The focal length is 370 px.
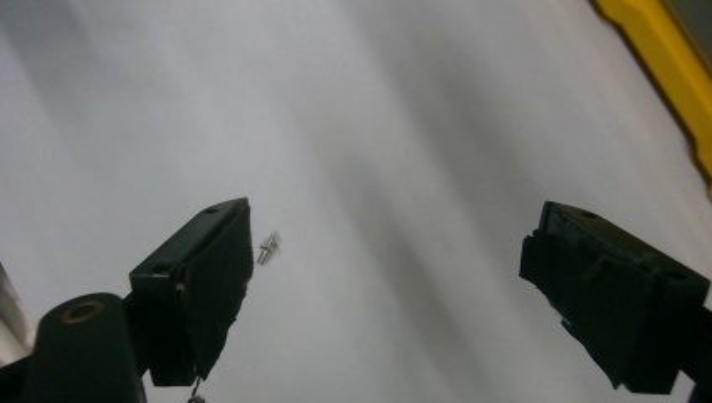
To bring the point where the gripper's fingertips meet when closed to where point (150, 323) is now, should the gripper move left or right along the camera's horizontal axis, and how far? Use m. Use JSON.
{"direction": "left", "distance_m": 0.044}

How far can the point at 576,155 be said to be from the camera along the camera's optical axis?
210 millimetres

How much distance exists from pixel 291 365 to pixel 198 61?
18.1 centimetres

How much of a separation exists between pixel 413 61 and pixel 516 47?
2.40 inches

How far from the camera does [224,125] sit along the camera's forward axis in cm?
20.9

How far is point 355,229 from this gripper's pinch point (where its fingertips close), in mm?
95

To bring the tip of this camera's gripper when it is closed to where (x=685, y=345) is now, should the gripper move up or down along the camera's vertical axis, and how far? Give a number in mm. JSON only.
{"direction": "down", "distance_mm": 18}

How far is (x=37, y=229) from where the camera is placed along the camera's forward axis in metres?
0.205

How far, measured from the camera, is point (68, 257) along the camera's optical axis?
0.669ft

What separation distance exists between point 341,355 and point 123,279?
130 millimetres

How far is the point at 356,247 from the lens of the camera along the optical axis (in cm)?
20.6

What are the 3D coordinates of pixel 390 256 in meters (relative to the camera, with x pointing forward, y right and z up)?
(0.206, 0.020, -0.031)

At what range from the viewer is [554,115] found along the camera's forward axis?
0.692 feet

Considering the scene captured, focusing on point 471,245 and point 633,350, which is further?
point 471,245

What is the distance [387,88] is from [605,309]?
0.168m

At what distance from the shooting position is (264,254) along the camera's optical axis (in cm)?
20.5

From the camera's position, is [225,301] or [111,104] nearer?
[225,301]

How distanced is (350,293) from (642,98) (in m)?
0.204

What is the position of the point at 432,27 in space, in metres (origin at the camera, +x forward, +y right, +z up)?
(0.213, 0.045, 0.102)

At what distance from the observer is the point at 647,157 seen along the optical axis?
0.210m

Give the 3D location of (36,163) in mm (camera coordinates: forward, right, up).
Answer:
(206, -182, 21)

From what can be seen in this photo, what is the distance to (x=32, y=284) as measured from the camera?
0.203m

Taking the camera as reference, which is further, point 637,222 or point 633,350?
point 637,222

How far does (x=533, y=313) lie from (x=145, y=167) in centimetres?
23.5

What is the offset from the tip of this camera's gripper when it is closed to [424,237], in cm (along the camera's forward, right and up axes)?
(9.4, 3.0, -1.4)
